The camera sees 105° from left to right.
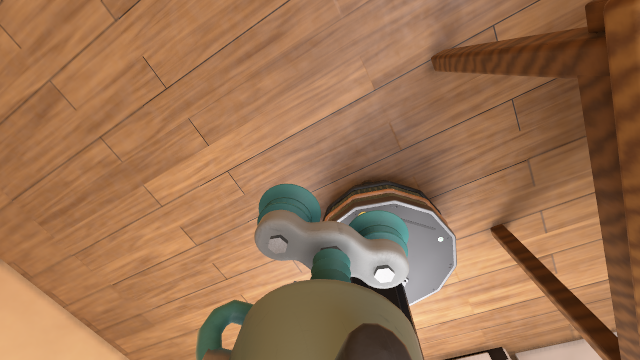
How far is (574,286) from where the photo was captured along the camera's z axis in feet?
4.283

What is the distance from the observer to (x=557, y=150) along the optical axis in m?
1.026

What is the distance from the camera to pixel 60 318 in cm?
169.3

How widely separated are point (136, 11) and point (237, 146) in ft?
1.995

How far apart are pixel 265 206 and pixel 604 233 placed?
2.150 feet

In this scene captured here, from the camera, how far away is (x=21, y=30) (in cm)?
99.8

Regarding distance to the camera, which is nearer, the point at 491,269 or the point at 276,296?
the point at 276,296

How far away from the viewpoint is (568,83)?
36.36 inches

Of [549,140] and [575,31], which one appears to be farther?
[549,140]

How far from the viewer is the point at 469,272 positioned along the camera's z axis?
1.322 m

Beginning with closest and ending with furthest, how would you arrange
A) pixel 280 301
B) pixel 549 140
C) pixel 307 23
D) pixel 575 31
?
pixel 280 301 < pixel 575 31 < pixel 307 23 < pixel 549 140

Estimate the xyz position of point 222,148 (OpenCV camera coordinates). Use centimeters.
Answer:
(-44.6, -14.4, 114.0)

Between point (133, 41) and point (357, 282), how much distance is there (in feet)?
4.236

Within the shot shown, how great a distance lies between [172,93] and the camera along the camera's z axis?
1.055 m

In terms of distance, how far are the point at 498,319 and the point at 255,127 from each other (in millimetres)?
1716

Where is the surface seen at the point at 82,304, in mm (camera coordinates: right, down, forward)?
(-1616, 847, 1695)

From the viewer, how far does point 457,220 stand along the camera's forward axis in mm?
1198

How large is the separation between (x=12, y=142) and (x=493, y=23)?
2.162 meters

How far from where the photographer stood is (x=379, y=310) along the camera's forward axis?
0.196 feet

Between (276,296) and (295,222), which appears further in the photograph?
(295,222)

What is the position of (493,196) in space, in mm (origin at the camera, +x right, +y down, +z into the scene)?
(789, 75, 1133)

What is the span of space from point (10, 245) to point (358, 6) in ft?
7.681

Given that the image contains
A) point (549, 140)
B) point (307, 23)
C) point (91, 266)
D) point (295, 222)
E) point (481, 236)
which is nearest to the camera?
point (295, 222)
